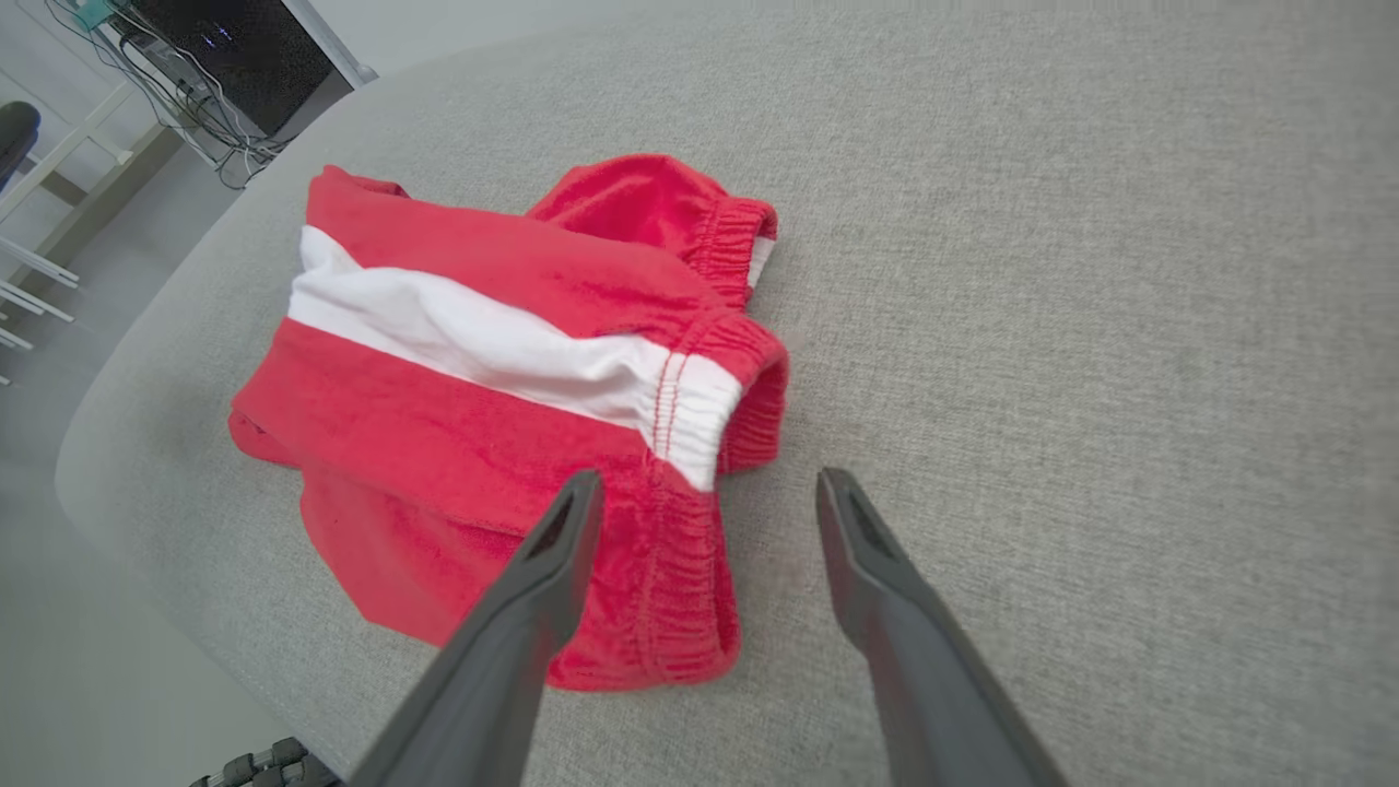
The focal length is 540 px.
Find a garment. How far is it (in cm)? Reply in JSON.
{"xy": [507, 351], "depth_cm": 13.0}
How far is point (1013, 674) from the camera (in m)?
0.124
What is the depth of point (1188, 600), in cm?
11.7
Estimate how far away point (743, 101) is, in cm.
25.6
